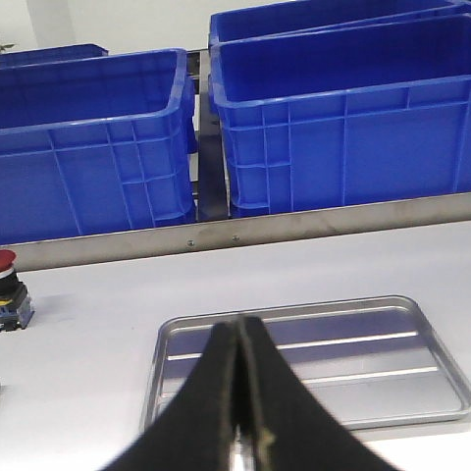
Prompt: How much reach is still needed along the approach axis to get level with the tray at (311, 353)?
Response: Close to 24.6 cm.

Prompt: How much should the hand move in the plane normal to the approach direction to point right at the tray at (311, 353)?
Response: You'd move 6.4 cm right and 17.3 cm down.

